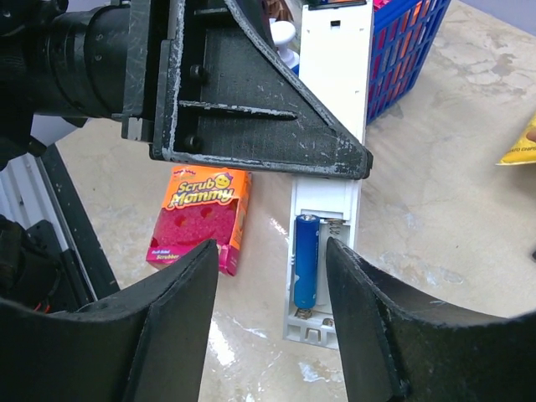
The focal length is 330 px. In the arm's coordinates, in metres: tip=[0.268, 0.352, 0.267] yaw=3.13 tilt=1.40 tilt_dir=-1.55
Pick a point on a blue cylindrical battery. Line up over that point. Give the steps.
Blue cylindrical battery: at (307, 224)
Going straight down, the gripper lands at: (314, 333)
Gap right in the picture ≈ 0.017 m (as if seen from straight overhead; perspective puts the point's pixel left of the landing spot)
Gap up in the picture ≈ 0.005 m
Picture right, in the arm's axes = (cos(yaw), sin(yaw)) = (cos(3.13), sin(3.13)) = (-1.000, 0.012)
Picture up, in the arm's axes = (-sin(yaw), cos(yaw)) = (-0.012, -1.000)
Move = gap right × picture right + gap up × picture up = 0.017 × (-1.000, 0.012) + 0.005 × (-0.012, -1.000) = (-0.017, -0.005) m
New position = tip + move = (0.268, 0.352) + (-0.017, -0.005) = (0.251, 0.347) m
Length of the move = √((-0.017)² + (-0.005)²) = 0.018 m
Lined up to begin with (within 0.02 m)? 0.018 < 0.02, so yes
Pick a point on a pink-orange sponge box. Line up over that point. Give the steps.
Pink-orange sponge box: at (205, 200)
Going straight down, the gripper lands at: (314, 333)
Gap right in the picture ≈ -0.124 m
Gap up in the picture ≈ 0.154 m
Picture right, in the arm's axes = (cos(yaw), sin(yaw)) = (cos(3.13), sin(3.13)) = (-1.000, 0.012)
Picture up, in the arm's axes = (-sin(yaw), cos(yaw)) = (-0.012, -1.000)
Move = gap right × picture right + gap up × picture up = -0.124 × (-1.000, 0.012) + 0.154 × (-0.012, -1.000) = (0.122, -0.155) m
New position = tip + move = (0.268, 0.352) + (0.122, -0.155) = (0.390, 0.197) m
Length of the move = √(0.122² + (-0.155)²) = 0.197 m
Lined up to begin with (within 0.02 m)? 0.197 ≥ 0.02, so no
